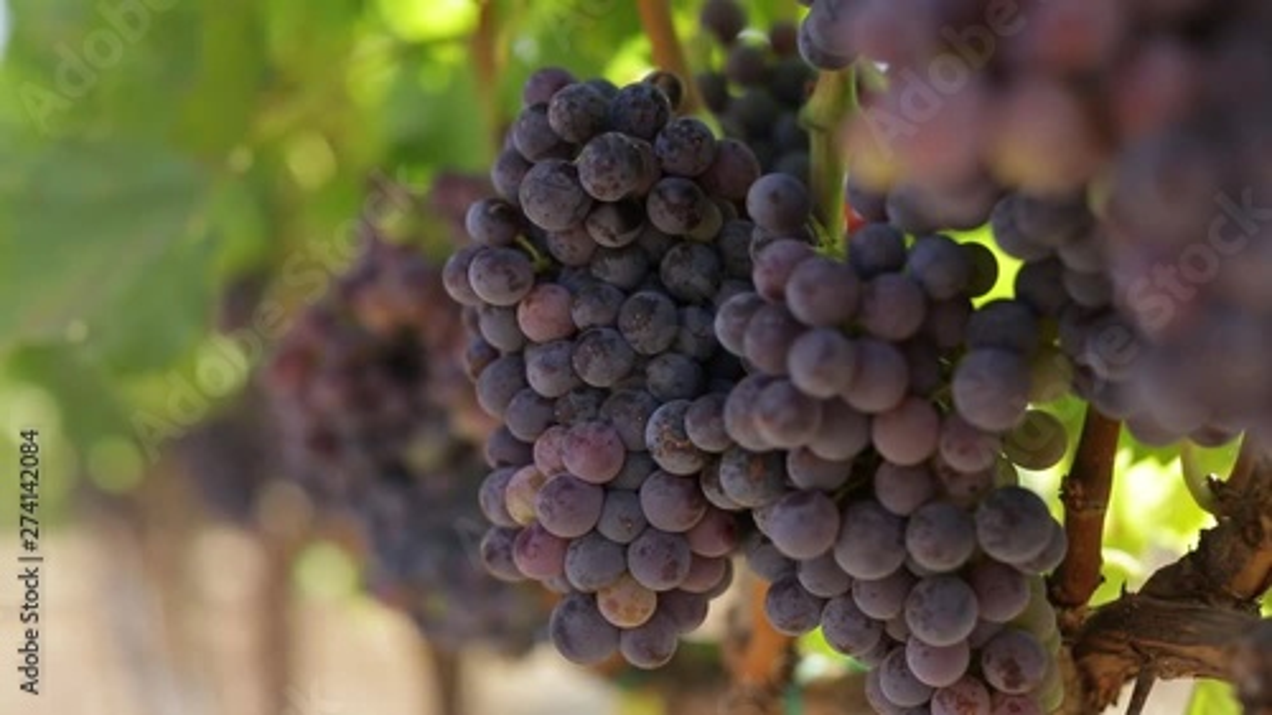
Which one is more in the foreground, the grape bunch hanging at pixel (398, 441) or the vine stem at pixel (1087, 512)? When the grape bunch hanging at pixel (398, 441) and the vine stem at pixel (1087, 512) are compared by distance to the camera, the closer is the vine stem.
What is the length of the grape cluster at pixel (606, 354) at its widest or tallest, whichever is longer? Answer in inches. The longest measurement of the grape cluster at pixel (606, 354) is around 5 inches.
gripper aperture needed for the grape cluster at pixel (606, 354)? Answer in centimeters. Side to side, the width of the grape cluster at pixel (606, 354) is about 6 centimeters.
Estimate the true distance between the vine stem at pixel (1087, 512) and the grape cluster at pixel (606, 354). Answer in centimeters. A straight line from the vine stem at pixel (1087, 512) to the grape cluster at pixel (606, 354) would be 11 centimeters long.
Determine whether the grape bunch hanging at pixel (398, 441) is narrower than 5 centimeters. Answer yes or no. No.
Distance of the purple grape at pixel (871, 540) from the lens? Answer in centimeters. The purple grape at pixel (871, 540) appears at a camera distance of 45 centimeters.
